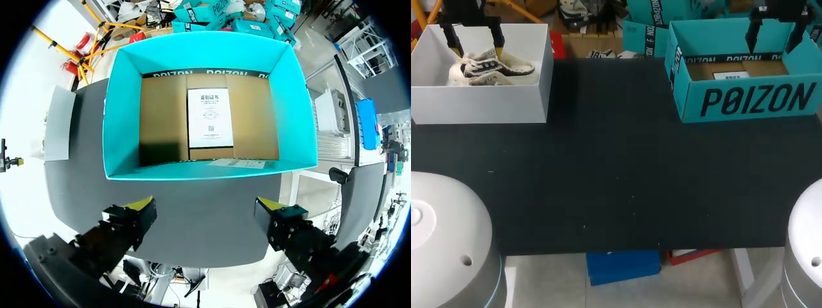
depth of the paper sheet near column 209, row 116
Give it in inches. Return JSON. Answer: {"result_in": 13.6}
Camera distance of the spot at pixel column 281, row 142 (inches)? Return JSON. Answer: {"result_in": 13.0}
How far away does the spot at pixel column 188, row 254 sit from the point where this was shot (inches)? Return JSON. Answer: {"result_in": 14.0}
How far does the spot at pixel column 141, row 179 lie from the point of view of this shot (inches)? Return JSON. Answer: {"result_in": 7.6}
